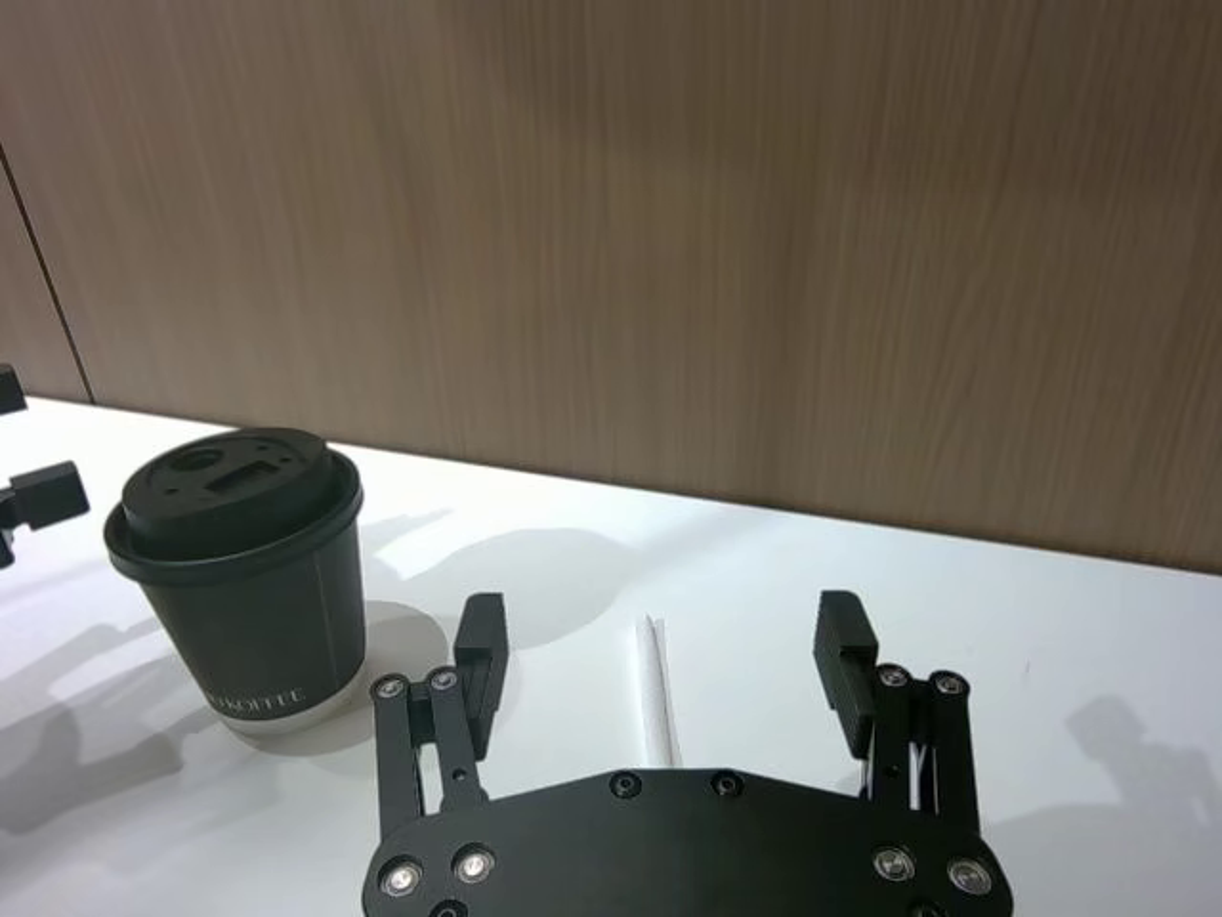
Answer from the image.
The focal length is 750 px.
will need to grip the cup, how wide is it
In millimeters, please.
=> 76 millimetres
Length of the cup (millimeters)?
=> 119 millimetres
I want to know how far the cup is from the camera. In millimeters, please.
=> 252 millimetres
